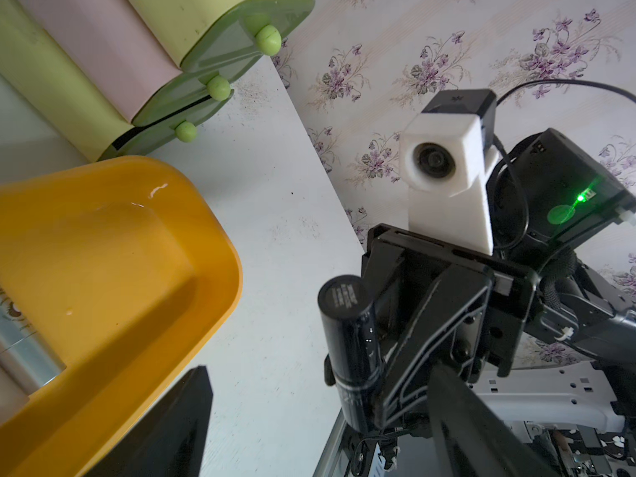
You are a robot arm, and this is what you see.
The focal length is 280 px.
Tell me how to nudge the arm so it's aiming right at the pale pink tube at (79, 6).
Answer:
Go 173 mm left and 125 mm up.
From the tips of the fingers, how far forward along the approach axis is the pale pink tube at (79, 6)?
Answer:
174 mm or so.
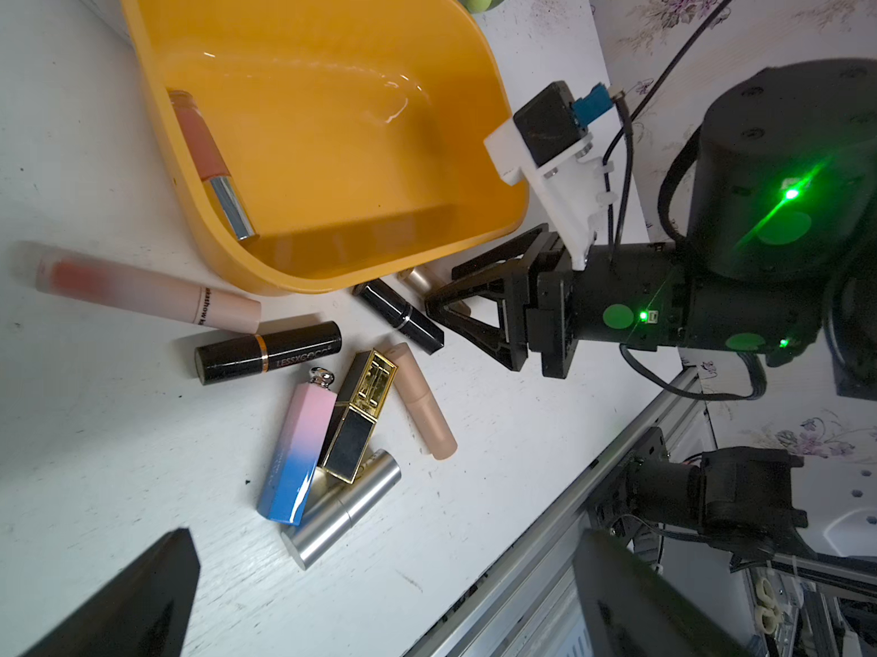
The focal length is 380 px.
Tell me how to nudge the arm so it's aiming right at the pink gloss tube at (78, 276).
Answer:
Go 138 mm left and 35 mm up.
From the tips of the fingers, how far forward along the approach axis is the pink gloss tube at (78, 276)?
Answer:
95 mm or so.
